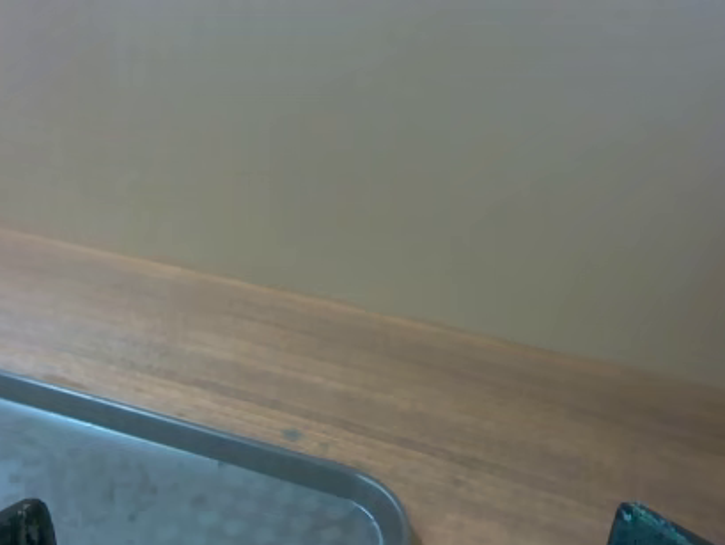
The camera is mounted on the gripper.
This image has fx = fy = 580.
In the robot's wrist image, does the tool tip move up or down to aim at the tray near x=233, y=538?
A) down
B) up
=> A) down
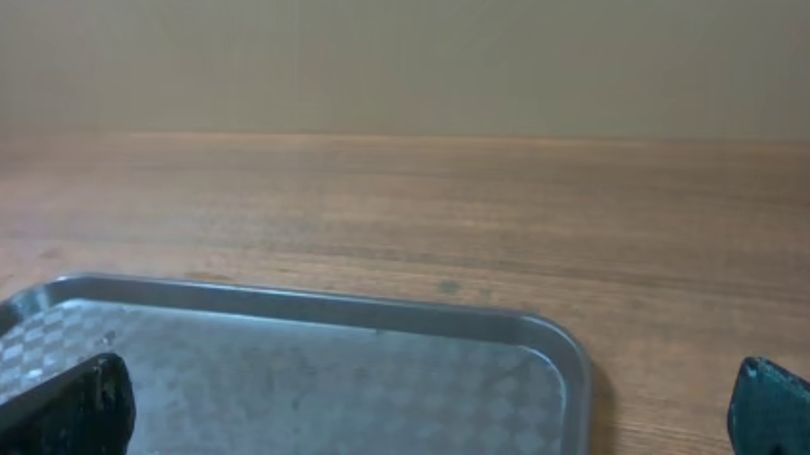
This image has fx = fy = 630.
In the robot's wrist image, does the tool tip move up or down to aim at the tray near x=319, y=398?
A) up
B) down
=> B) down
